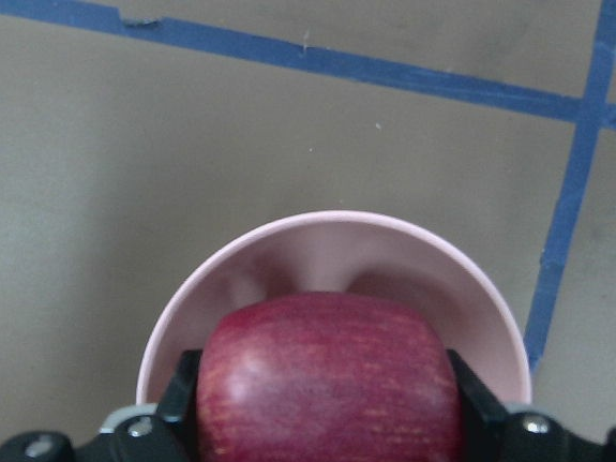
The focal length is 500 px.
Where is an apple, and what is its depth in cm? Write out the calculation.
Location: (329, 410)
Opposite edges: (197, 403), (459, 403)
Size in pixels = 459 - 197 = 262 px
Physical size ≈ 6.4 cm
Depth = focal length · physical size / size in pixels = 500 · 6.4 / 262 = 12.2 cm
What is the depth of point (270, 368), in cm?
12.5
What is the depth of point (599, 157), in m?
0.20
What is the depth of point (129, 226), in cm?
19.7
